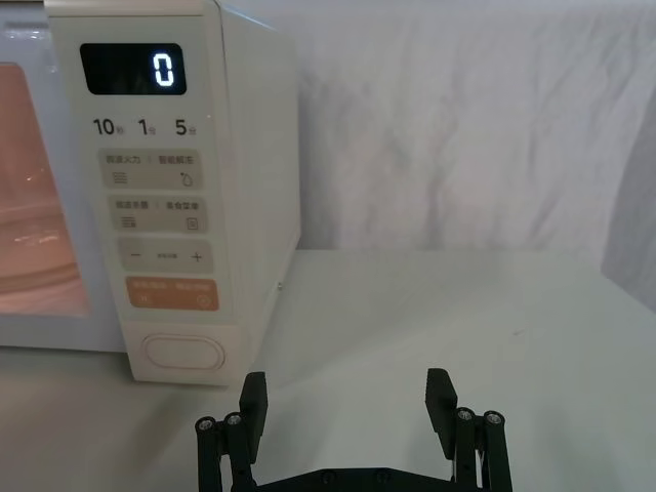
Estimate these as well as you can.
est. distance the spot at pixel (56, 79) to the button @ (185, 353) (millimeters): 177
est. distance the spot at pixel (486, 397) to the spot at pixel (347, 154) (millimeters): 371
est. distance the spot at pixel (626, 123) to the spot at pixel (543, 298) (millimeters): 295
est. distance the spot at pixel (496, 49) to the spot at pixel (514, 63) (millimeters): 28
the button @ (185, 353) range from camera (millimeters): 273
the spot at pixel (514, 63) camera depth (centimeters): 50.7
